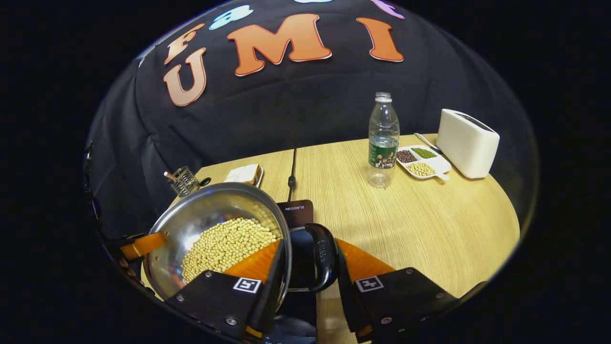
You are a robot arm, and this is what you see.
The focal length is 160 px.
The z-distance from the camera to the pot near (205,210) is 213 millimeters.
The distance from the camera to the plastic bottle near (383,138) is 252 millimeters.
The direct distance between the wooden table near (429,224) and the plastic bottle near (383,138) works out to 215 millimeters.
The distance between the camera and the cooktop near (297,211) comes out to 244 millimeters.
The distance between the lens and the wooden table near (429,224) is 207 millimeters.
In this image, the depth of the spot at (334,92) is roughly 495 millimeters.
